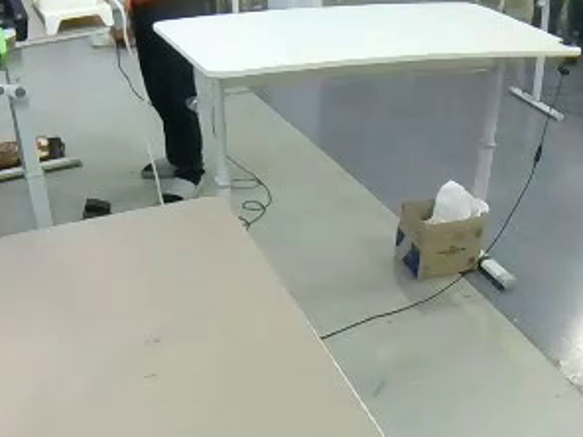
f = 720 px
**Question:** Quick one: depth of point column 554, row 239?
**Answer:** 248.2 cm.

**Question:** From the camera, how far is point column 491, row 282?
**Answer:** 230.0 cm.

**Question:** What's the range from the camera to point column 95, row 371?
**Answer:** 74.2 cm.

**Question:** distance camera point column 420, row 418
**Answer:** 173.2 cm.

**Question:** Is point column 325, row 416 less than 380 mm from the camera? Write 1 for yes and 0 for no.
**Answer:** 0

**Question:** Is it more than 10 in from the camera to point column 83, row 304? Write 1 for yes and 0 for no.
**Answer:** 1

